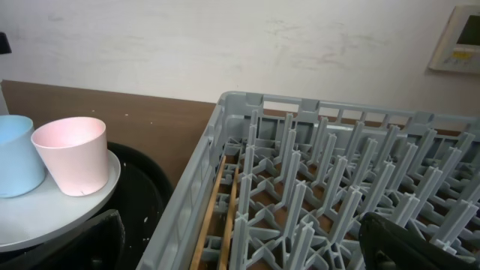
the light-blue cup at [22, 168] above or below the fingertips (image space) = above
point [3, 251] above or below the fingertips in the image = below
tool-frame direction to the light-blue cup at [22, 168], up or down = down
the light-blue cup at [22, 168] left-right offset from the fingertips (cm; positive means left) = 27.3
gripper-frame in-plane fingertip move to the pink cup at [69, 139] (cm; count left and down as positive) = [22.5, 6.9]
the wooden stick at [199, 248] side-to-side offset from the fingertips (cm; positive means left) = 4.0
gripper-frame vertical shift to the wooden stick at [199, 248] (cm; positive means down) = 13.8
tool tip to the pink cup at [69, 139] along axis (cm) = 21.5
